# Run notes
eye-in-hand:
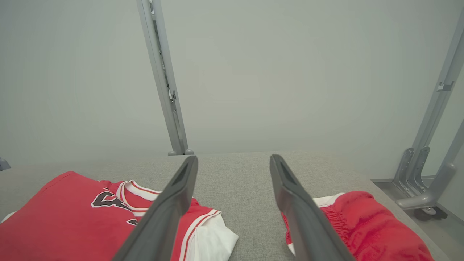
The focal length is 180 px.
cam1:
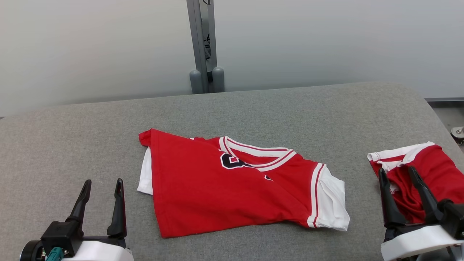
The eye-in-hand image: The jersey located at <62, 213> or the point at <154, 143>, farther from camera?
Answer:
point at <154, 143>
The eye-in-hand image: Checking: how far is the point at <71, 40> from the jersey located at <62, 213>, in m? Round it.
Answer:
0.68
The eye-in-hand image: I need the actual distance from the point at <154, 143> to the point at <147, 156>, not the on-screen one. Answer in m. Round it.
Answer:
0.08
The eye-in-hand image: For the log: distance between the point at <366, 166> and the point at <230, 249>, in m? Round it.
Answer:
0.82
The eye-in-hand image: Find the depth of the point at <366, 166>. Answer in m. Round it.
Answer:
0.79
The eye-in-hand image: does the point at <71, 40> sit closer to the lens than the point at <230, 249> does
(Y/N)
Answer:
N
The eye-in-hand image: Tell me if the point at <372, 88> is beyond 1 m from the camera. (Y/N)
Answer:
N
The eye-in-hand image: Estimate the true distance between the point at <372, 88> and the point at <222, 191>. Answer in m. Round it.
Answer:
0.68
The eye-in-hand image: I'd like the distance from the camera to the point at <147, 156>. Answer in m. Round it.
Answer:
0.83
